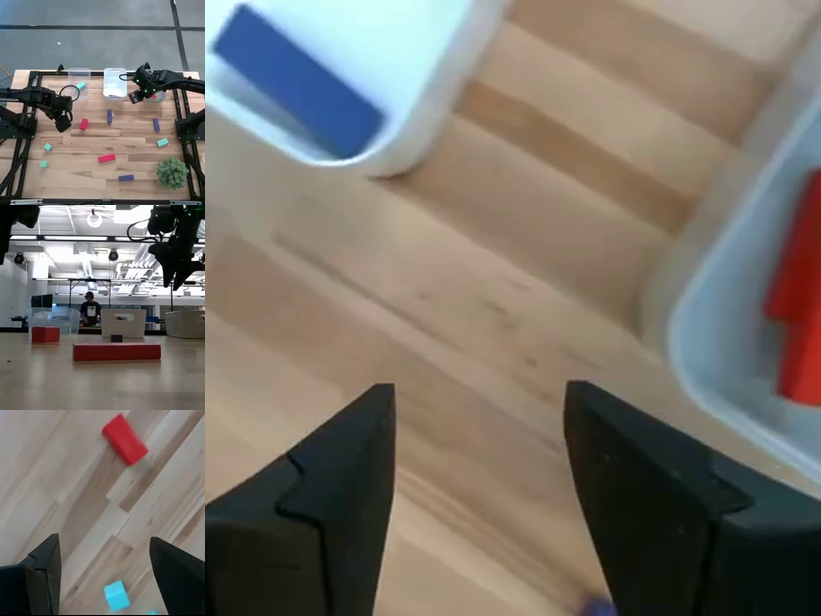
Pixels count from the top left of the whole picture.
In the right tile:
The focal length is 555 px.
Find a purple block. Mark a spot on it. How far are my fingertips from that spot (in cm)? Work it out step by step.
Where the fingertips would meet: at (487, 403), depth: about 10.9 cm
Purple block: at (296, 77), depth: about 22.9 cm
Ahead = object depth - fingertip depth = 22.9 - 10.9 = 12.0 cm
Right of the fingertips: about -6.8 cm
Down from the fingertips: about -11.5 cm
Straight-line distance = sqrt(ahead^2 + right^2 + down^2) = sqrt(12.0^2 + (-6.8)^2 + (-11.5)^2) = 18.0 cm
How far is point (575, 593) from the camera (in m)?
0.250
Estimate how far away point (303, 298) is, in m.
0.254
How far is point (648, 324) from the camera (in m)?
0.239
